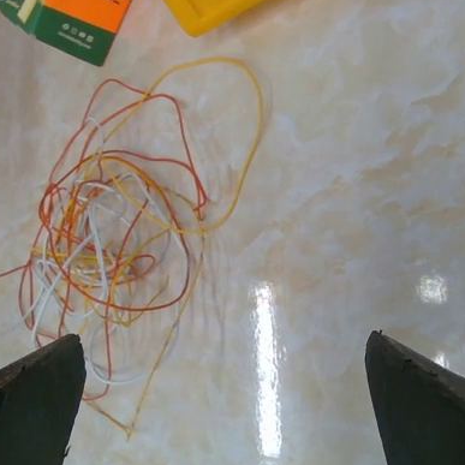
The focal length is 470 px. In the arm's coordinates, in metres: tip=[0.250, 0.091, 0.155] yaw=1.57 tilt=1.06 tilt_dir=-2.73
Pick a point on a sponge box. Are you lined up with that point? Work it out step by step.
Sponge box: pixel (76, 21)
Spot straight below the gripper: (374, 327)
Gap right in the picture ≈ -0.212 m
Gap up in the picture ≈ 0.229 m
Picture right, in the arm's axes = (cos(yaw), sin(yaw)) = (cos(1.57), sin(1.57)) = (0.001, 1.000)
Picture up, in the arm's axes = (-sin(yaw), cos(yaw)) = (-1.000, 0.001)
Move = gap right × picture right + gap up × picture up = -0.212 × (0.001, 1.000) + 0.229 × (-1.000, 0.001) = (-0.229, -0.212) m
Goal = tip + move = (0.250, 0.091) + (-0.229, -0.212) = (0.021, -0.121) m
Distance to move = √((-0.229)² + (-0.212)²) = 0.312 m
Lined up (within 0.02 m)? 0.312 ≥ 0.02, so no
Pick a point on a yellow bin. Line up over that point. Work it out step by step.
Yellow bin: pixel (202, 9)
Spot straight below the gripper: (374, 327)
Gap right in the picture ≈ -0.091 m
Gap up in the picture ≈ 0.197 m
Picture right, in the arm's axes = (cos(yaw), sin(yaw)) = (cos(1.57), sin(1.57)) = (0.001, 1.000)
Picture up, in the arm's axes = (-sin(yaw), cos(yaw)) = (-1.000, 0.001)
Move = gap right × picture right + gap up × picture up = -0.091 × (0.001, 1.000) + 0.197 × (-1.000, 0.001) = (-0.197, -0.091) m
Goal = tip + move = (0.250, 0.091) + (-0.197, -0.091) = (0.053, 0.000) m
Distance to move = √((-0.197)² + (-0.091)²) = 0.217 m
Lined up already (within 0.02 m)? 0.217 ≥ 0.02, so no
